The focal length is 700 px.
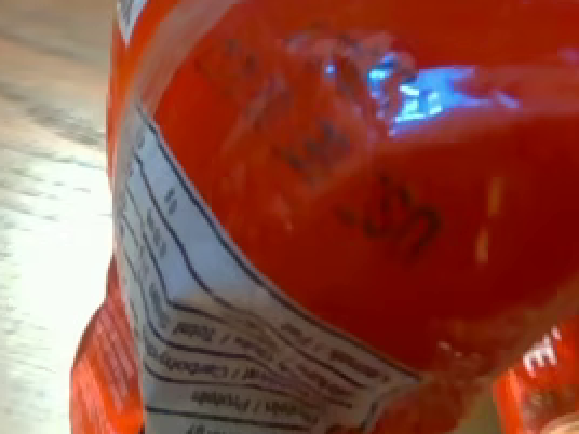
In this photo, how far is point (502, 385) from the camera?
0.637ft

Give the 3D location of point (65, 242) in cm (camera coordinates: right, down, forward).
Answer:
(-6.6, 0.8, 20.0)

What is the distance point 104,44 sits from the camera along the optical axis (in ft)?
0.58

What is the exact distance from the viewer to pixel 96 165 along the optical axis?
0.625 ft

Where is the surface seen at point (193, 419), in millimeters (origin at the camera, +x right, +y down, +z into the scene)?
(-9, 18, 62)

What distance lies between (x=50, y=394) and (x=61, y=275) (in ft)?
0.14

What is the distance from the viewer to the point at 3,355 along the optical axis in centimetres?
21.6

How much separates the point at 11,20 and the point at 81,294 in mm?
81

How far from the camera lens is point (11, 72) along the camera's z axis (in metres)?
0.18

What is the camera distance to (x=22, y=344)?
0.21 meters

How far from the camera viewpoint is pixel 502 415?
0.652 ft

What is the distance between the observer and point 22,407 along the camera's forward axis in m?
0.22

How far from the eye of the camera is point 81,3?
0.17 metres

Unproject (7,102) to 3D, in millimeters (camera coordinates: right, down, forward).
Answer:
(-78, -32, 185)
